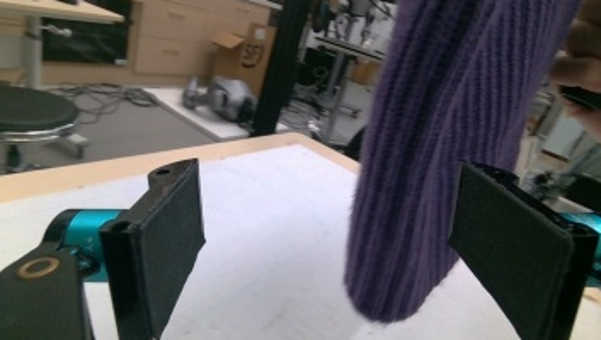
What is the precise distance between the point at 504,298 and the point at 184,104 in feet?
8.90

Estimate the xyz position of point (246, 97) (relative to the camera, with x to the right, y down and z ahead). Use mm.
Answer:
(-373, -494, 2513)

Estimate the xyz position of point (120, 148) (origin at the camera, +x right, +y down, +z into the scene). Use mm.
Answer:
(-918, -108, 1850)

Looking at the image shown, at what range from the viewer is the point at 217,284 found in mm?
315

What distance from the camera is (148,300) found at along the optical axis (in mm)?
70

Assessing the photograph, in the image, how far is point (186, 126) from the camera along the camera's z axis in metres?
2.36

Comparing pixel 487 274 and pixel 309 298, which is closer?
pixel 487 274

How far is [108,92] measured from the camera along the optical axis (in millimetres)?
2509

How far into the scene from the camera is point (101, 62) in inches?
101.53

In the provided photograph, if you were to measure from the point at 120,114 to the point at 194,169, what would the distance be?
2430mm

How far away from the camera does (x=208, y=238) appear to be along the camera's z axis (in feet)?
1.20

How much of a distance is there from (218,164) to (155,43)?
263.5 centimetres

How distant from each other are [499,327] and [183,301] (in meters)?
0.31

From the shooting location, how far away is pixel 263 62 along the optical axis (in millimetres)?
3141

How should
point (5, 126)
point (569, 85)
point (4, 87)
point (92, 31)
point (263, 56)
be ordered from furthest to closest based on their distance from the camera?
point (263, 56), point (92, 31), point (4, 87), point (5, 126), point (569, 85)

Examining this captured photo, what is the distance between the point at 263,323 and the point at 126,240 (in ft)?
0.82

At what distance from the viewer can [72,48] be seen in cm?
239.7

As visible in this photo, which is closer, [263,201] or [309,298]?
[309,298]

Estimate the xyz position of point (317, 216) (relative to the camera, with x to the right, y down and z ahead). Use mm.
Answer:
(21, 60, 473)

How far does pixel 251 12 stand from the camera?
334.6 centimetres

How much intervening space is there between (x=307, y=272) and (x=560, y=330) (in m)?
0.31

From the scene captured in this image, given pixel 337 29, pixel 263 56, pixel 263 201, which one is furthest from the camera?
pixel 337 29

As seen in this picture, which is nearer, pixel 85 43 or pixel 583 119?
pixel 583 119
